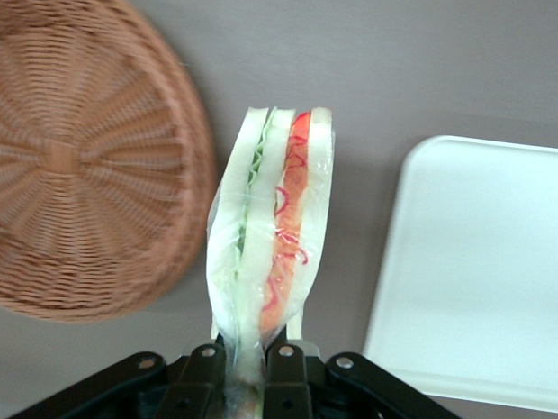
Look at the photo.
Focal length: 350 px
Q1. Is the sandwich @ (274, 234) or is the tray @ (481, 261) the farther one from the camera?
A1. I think the tray.

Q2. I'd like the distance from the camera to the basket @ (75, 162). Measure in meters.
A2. 0.320m, roughly.

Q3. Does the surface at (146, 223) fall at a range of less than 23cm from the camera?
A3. Nope.

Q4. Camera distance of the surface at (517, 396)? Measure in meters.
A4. The camera is 0.363m from the surface at (517, 396).

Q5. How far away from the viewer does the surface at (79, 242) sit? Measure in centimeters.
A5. Depth: 34.3cm.

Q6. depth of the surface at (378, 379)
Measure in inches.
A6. About 3.9in from the camera.

